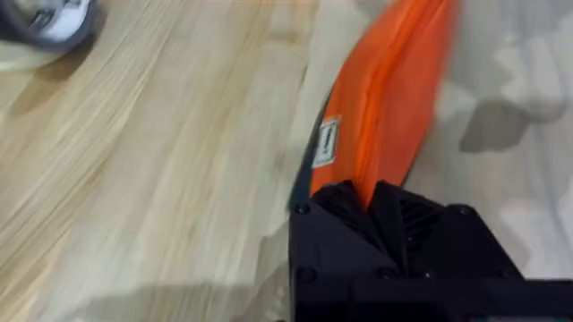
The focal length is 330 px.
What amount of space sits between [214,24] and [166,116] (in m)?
0.117

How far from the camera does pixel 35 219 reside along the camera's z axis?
0.233 metres

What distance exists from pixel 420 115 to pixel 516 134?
0.166 meters

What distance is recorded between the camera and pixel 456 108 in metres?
0.323

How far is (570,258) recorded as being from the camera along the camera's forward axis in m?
0.271

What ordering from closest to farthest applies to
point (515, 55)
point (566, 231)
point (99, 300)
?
point (99, 300) → point (566, 231) → point (515, 55)

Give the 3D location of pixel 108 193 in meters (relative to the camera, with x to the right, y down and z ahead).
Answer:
(-0.133, 0.022, 0.247)

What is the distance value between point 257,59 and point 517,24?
319 mm

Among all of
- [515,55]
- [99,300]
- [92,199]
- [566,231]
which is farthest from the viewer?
[515,55]

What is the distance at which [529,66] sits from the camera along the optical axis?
0.361 m

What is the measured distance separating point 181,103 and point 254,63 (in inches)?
3.22

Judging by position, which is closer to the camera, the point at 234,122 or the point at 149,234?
the point at 149,234

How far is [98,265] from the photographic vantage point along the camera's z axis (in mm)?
225

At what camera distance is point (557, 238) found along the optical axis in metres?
0.277

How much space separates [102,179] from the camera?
251 millimetres

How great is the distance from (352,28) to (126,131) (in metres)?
0.251

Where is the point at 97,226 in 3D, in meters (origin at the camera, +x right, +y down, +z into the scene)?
(-0.135, 0.045, 0.236)

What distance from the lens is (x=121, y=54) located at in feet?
0.991

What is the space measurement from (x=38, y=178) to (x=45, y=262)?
0.065 meters

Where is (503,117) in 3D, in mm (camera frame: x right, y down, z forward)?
(220, -47, 326)

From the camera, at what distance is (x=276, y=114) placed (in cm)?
29.4

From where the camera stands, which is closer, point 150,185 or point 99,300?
point 99,300

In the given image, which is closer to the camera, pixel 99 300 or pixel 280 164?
pixel 99 300
